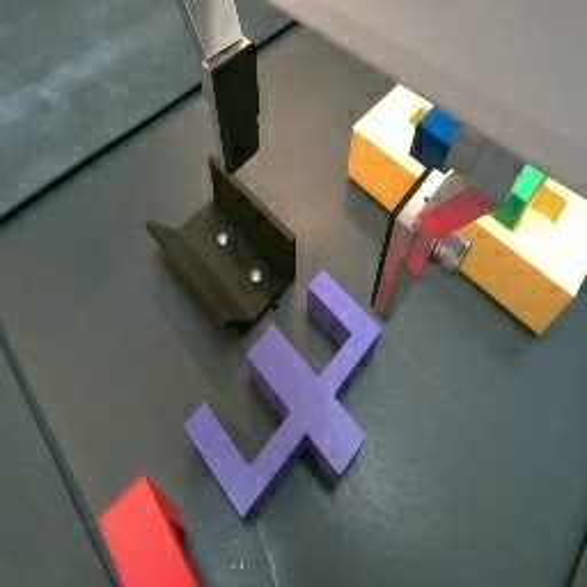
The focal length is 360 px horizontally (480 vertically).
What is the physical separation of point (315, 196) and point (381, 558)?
276 millimetres

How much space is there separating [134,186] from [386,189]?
0.940 ft

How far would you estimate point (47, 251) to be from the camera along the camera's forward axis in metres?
0.375

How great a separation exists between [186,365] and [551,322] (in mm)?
323

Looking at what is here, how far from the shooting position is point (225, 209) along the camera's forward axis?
386mm

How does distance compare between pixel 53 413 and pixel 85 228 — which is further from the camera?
pixel 85 228

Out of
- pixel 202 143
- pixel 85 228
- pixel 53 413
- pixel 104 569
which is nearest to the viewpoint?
pixel 104 569

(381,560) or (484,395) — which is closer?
(381,560)

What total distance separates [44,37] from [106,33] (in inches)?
2.58

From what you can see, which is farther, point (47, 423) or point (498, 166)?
point (47, 423)

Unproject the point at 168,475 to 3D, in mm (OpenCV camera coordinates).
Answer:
(-93, 108, 280)

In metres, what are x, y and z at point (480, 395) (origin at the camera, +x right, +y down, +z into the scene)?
(0.168, 0.067, 0.308)

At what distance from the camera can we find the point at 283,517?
267 millimetres

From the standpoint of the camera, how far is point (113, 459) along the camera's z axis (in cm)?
28.4

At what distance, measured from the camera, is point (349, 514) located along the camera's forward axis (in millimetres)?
268

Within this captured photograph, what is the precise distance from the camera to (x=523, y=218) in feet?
1.057

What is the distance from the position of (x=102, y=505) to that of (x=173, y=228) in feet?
0.694

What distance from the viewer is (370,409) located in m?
0.303

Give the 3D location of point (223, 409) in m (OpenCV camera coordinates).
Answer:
(-0.054, 0.074, 0.302)

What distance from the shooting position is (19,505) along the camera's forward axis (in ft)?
0.797

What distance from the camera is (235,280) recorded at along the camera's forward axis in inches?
13.80

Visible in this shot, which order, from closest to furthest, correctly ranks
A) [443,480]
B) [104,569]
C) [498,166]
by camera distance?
[498,166]
[104,569]
[443,480]

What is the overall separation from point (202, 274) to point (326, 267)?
0.124m
